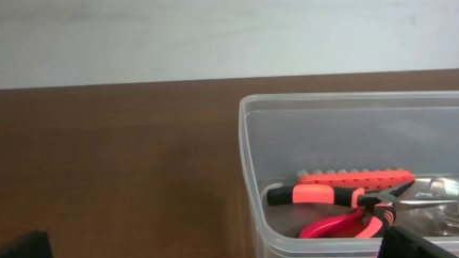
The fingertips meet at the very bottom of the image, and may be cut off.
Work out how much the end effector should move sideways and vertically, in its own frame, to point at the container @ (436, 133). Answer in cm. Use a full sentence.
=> The in-plane displacement from the gripper axis to the container @ (436, 133) amounts to 22.8 centimetres to the right and 9.5 centimetres down.
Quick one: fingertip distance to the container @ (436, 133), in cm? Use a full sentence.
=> The gap between the jaw tips and the container @ (436, 133) is about 35.0 centimetres.
